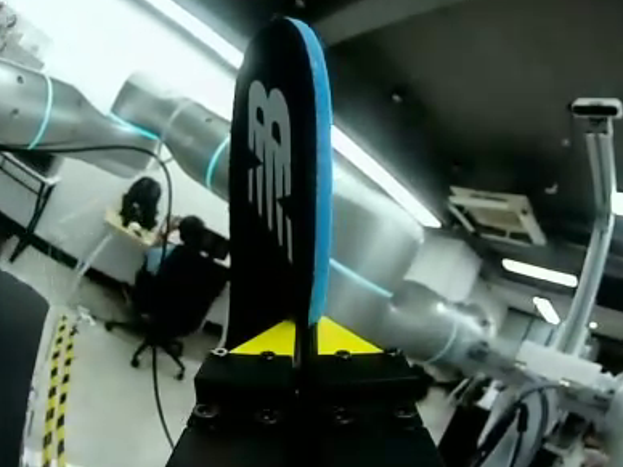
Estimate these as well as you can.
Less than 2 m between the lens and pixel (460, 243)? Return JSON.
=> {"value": false}
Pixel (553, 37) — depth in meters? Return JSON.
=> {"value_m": 1.67}
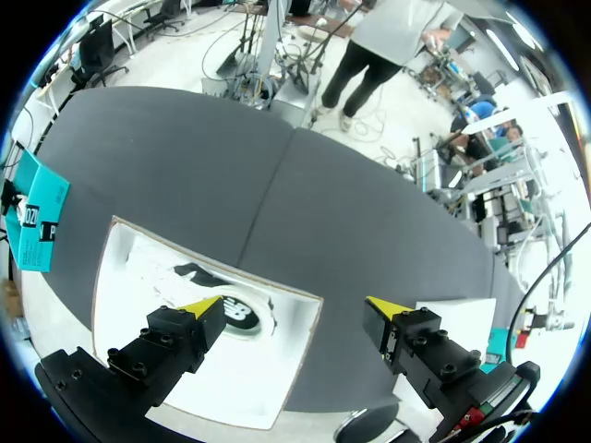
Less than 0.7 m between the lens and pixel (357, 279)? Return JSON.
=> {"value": true}
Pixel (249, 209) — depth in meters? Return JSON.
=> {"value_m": 0.38}
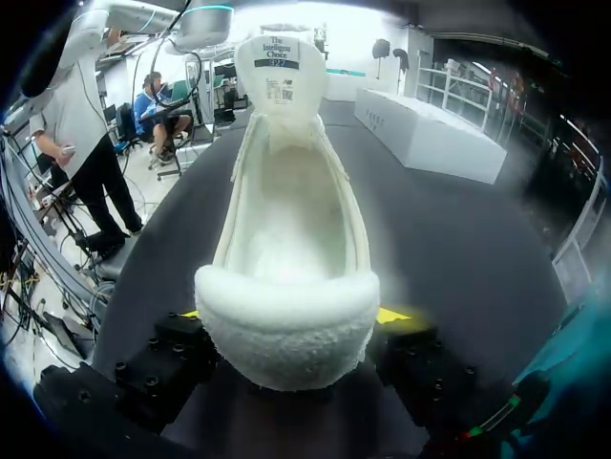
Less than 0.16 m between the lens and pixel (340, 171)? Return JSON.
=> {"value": true}
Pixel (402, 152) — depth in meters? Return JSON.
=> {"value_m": 0.31}
